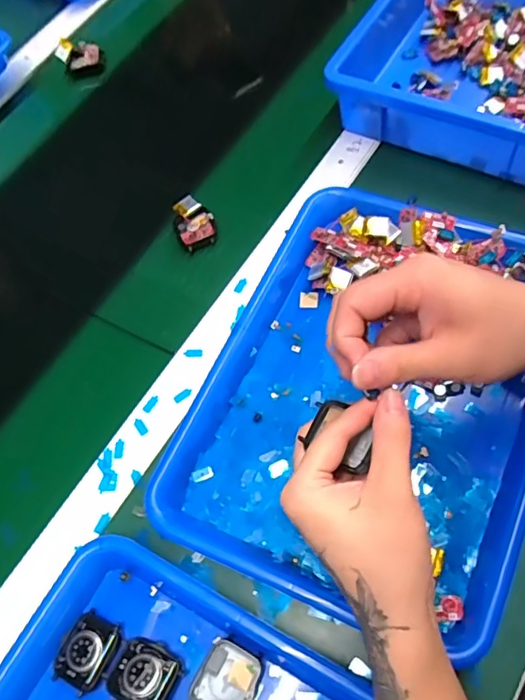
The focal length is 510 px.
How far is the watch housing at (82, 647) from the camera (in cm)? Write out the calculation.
Edges: (105, 619), (68, 683)
Physical size ≈ 5.1 cm
Apparent size = √((105 - 68)² + (683 - 619)²) = 74 px
Distance = focal length × physical size / apparent size = 510 × 5.1 / 74 = 35.1 cm
